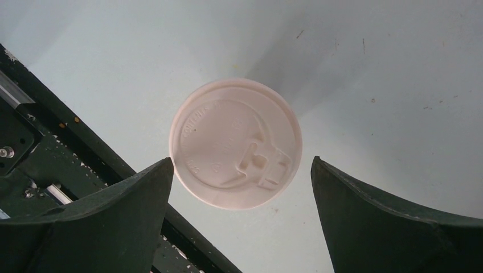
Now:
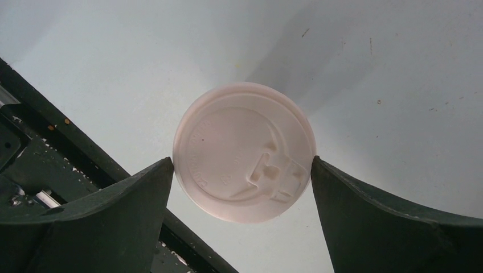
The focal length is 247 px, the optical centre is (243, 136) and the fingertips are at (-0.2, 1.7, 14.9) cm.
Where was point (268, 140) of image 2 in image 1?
[256, 131]
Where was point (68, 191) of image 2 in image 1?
[76, 186]
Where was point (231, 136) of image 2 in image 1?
[221, 127]
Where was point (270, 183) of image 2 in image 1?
[257, 172]
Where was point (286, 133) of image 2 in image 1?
[273, 125]
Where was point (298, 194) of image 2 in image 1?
[283, 182]
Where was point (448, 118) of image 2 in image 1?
[443, 117]
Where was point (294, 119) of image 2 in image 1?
[280, 111]
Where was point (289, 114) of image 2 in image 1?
[275, 106]
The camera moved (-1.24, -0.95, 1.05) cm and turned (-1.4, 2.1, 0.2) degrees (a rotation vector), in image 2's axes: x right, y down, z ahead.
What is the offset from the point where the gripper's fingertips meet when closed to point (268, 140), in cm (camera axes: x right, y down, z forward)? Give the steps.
Match in image 1: (256, 131)
Lens distortion: small
Corrected for the turn = (256, 131) rotated by (1.4, -2.1, -0.2) degrees = (247, 125)
Disparity in x = 247 - 268 = -21 px
Pixels from centre = 247 - 243 = 4 px
Depth = (focal length × move right - pixels from centre × move ahead) / disparity = (247 × (-1.24) - 4 × 1.05) / (-21) = (-306.28 - 4.2) / (-21) = -310.48 / (-21) = 14.8 cm
Right of the camera = (x - centre x) × depth / focal length = (268 - 243) × 14.8 / 247 = 1.5 cm
Down from the camera = (y - centre y) × depth / focal length = (140 - 136) × 14.8 / 247 = 0.2 cm
Offset = (right, down, depth) - fingertips = (1.5, 0.2, 14.8) - (-0.2, 1.7, 14.9) = (1.7, -1.5, -0.1) cm
Between the fingers? maybe
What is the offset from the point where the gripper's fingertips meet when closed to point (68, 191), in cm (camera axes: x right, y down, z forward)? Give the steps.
Match in image 1: (76, 186)
Lens distortion: small
Corrected for the turn = (76, 186) rotated by (1.4, -2.1, -0.2) degrees = (63, 182)
Disparity in y = 182 - 191 = -9 px, too small to triangulate
Depth by eye ≈ 27.4 cm
Right of the camera ≈ -19.7 cm
Down from the camera ≈ 6.2 cm
Offset = (right, down, depth) - fingertips = (-19.7, 6.2, 27.4) - (-0.2, 1.7, 14.9) = (-19.5, 4.5, 12.5) cm
Between the fingers? no
